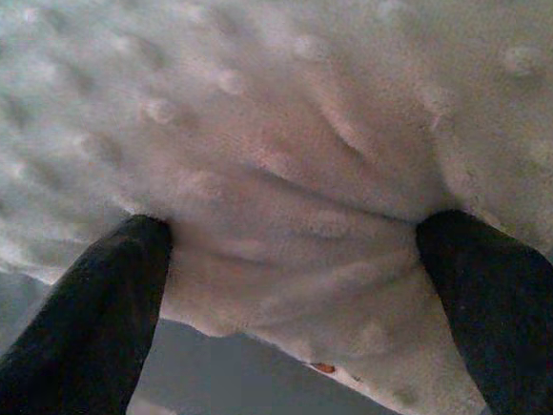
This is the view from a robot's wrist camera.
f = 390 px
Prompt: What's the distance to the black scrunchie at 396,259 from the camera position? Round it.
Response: No black scrunchie in view, so I can't say.

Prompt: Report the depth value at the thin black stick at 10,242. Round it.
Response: This image doesn't seem to have a thin black stick in it.

